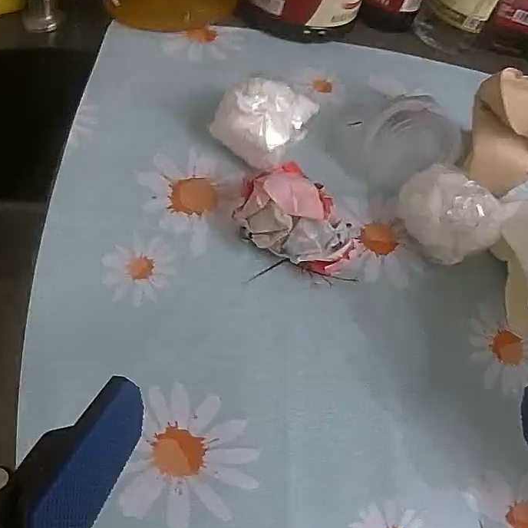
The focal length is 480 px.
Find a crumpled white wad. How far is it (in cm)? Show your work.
Position in the image: (262, 120)
Endpoints: (226, 90), (294, 143)
Size in pixels = sqrt((294 - 226)^2 + (143 - 90)^2) = 86 px
True size ≈ 4.8 cm
Depth = focal length * true size / size in pixels = 480 * 4.8 / 86 = 26.8 cm
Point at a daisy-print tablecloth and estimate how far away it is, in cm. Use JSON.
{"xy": [303, 506], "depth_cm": 18.4}
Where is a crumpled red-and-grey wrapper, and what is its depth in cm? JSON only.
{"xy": [292, 222], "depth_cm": 21.5}
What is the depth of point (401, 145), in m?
0.271
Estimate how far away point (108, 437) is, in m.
0.090
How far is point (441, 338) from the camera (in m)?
0.248
